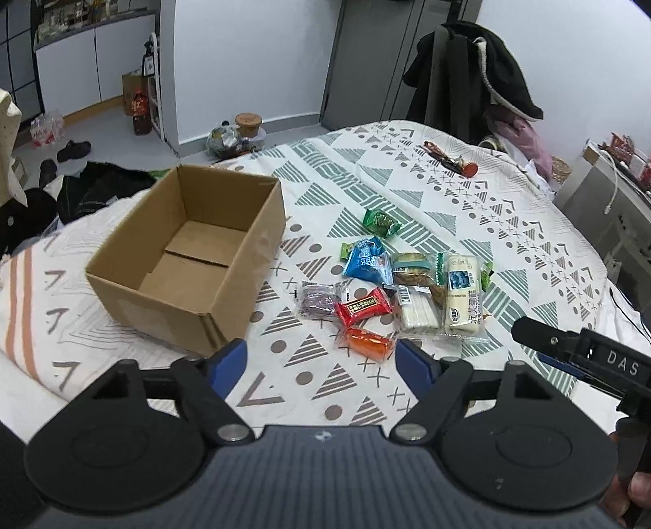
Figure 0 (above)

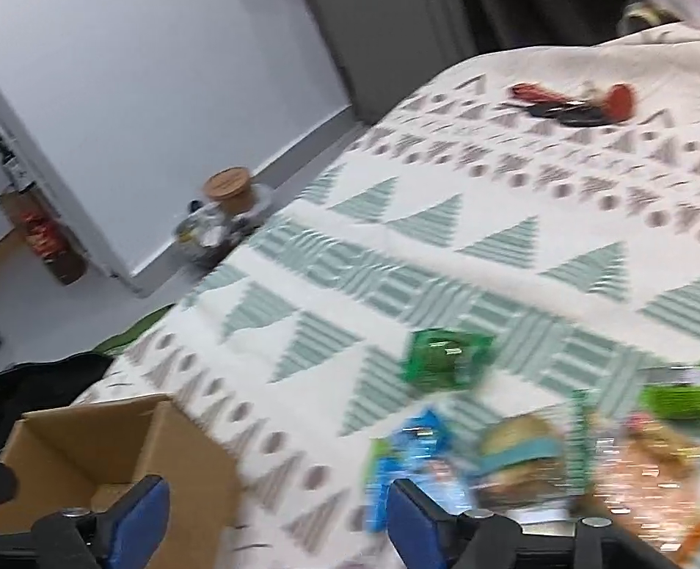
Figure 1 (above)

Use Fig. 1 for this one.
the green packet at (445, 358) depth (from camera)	35.1 cm
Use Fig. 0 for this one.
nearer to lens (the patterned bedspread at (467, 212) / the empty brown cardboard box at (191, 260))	the empty brown cardboard box
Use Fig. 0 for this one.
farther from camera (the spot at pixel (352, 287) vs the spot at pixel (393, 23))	the spot at pixel (393, 23)
